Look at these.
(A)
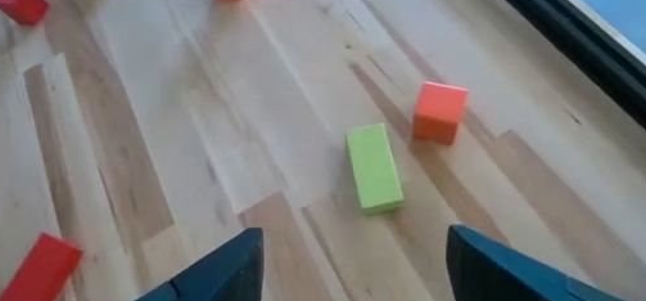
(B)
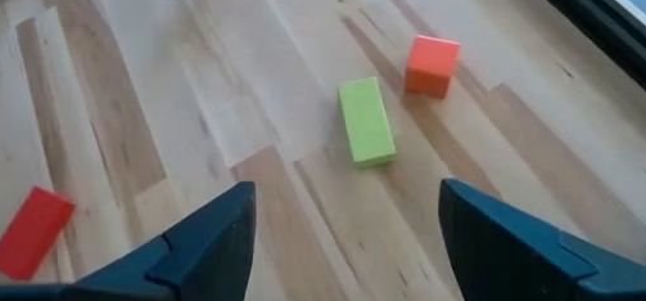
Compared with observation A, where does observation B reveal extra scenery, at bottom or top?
bottom
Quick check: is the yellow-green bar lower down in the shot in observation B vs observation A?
no
